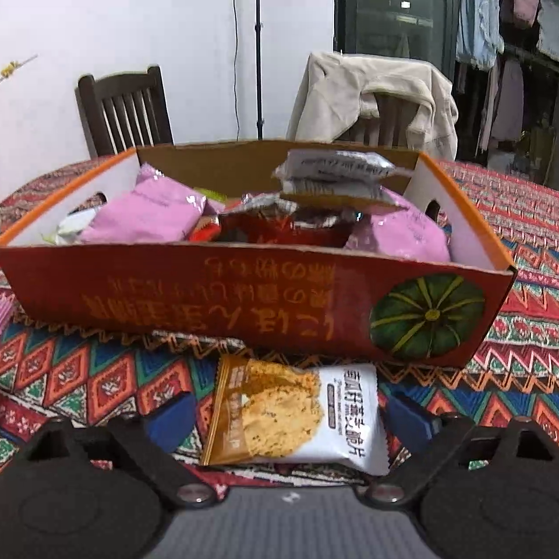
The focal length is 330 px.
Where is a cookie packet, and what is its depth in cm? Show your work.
Pixel: (273, 412)
Opposite edges: (213, 409), (380, 420)
Size in pixels = sqrt((380 - 213)^2 + (420 - 409)^2) = 167 px
True size: about 7.9 cm
Distance from the camera = focal length * true size / size in pixels = 330 * 7.9 / 167 = 15.6 cm
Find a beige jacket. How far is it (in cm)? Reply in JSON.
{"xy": [339, 86], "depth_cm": 87.4}
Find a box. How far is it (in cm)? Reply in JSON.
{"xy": [285, 298], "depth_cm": 15.3}
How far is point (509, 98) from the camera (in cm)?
203.3
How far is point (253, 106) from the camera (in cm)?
147.6
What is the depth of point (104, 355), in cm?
18.1
